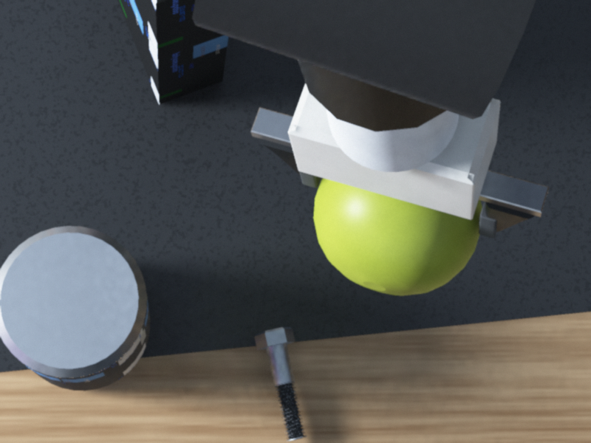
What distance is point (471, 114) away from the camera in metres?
0.40

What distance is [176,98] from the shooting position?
2.685ft

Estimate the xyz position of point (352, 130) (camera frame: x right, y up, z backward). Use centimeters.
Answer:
(2.0, 3.1, -48.8)

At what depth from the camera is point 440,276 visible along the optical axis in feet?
1.98

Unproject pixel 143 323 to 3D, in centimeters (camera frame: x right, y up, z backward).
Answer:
(-7.4, -5.0, -68.9)

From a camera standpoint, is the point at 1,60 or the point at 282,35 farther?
the point at 1,60

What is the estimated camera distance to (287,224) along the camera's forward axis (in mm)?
811

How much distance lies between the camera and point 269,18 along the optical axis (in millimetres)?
385

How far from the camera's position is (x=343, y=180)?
22.08 inches

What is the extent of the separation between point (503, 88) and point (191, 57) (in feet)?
0.65

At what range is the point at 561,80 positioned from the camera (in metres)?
0.84

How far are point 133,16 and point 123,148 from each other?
0.267 feet

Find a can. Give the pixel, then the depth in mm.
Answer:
(74,308), 682 mm

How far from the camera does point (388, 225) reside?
0.59 metres

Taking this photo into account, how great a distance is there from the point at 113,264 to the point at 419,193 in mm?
199

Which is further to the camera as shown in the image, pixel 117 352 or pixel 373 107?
pixel 117 352

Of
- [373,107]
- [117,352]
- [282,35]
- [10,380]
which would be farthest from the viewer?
[10,380]

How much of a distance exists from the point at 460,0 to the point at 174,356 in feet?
1.50
